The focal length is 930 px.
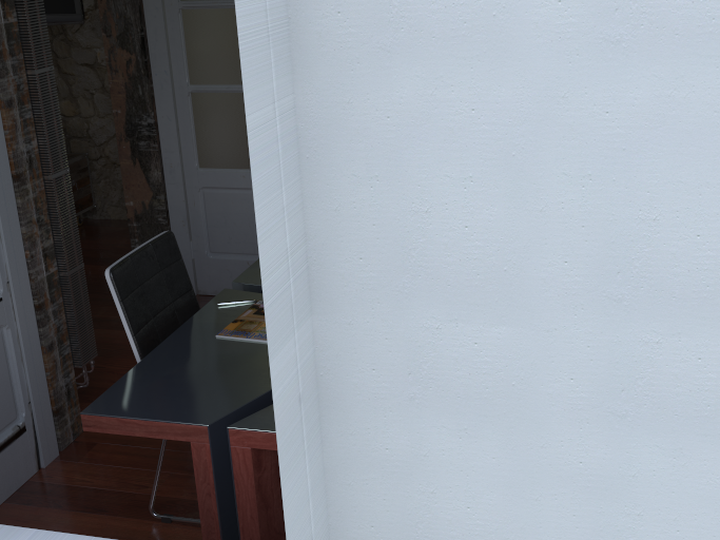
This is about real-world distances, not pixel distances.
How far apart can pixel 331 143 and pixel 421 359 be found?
0.44 m

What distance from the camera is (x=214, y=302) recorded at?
3.46m

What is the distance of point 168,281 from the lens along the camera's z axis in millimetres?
3395

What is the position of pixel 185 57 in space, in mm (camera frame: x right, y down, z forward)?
(-908, -1105, 4853)

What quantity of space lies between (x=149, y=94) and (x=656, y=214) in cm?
392

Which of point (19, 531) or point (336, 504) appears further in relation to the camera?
point (19, 531)

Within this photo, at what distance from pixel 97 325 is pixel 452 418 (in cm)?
360

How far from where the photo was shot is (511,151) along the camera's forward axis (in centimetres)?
156

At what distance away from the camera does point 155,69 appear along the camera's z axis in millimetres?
4901

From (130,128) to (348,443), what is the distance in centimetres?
363

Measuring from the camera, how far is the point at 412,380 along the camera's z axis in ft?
5.84

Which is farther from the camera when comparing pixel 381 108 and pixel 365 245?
pixel 365 245

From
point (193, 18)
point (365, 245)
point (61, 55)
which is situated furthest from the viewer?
point (61, 55)

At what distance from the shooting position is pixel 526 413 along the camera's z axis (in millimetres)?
1732

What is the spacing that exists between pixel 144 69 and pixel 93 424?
106 inches

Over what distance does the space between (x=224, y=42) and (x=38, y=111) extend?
4.77 ft

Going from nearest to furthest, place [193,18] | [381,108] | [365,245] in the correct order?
[381,108] < [365,245] < [193,18]

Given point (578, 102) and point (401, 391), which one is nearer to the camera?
point (578, 102)

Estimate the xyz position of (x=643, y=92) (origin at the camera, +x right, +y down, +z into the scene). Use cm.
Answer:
(46, -29, 146)

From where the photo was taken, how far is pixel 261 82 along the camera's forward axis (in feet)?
4.95

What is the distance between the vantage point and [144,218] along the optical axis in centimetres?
528

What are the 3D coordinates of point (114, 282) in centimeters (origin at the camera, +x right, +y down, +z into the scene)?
(-79, 4, 310)

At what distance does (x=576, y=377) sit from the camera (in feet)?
5.50
